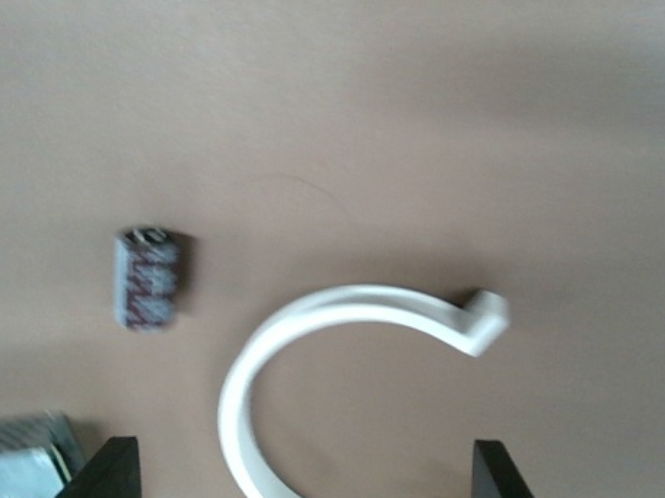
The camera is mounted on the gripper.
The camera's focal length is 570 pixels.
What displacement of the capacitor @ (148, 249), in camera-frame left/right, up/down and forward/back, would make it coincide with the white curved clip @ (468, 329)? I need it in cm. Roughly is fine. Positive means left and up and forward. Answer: (-15, -4, 0)
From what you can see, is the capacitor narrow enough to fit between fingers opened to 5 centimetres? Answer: yes
